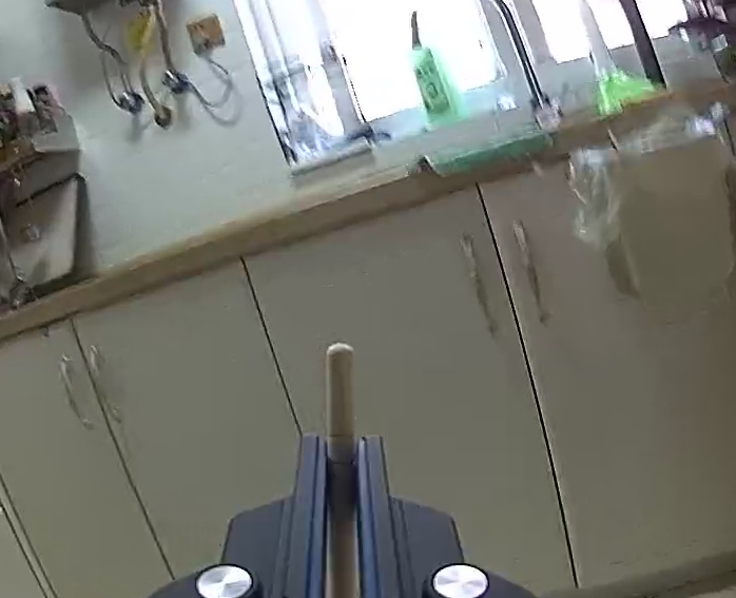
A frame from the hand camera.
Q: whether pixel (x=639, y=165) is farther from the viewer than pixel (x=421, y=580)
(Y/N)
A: Y.
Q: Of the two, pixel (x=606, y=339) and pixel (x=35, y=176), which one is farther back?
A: Pixel (x=35, y=176).
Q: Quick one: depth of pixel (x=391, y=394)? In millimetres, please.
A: Around 968 mm.
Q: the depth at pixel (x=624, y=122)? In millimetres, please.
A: Around 794 mm.
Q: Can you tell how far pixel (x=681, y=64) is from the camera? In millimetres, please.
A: Around 1196 mm.
